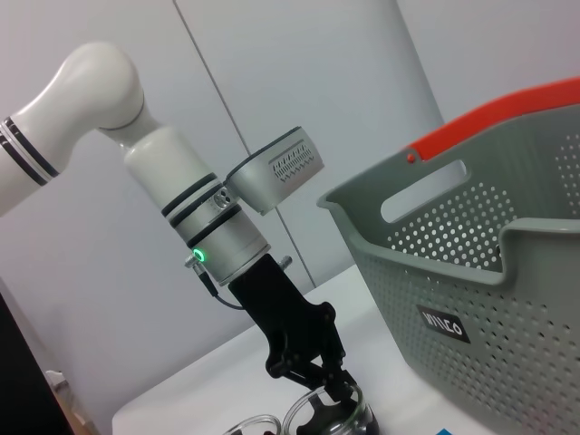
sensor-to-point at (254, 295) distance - 48.0 cm
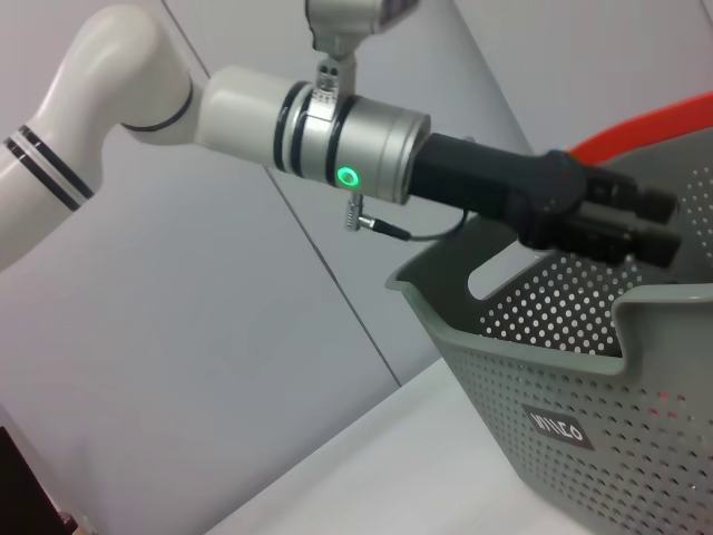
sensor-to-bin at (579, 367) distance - 31.2 cm
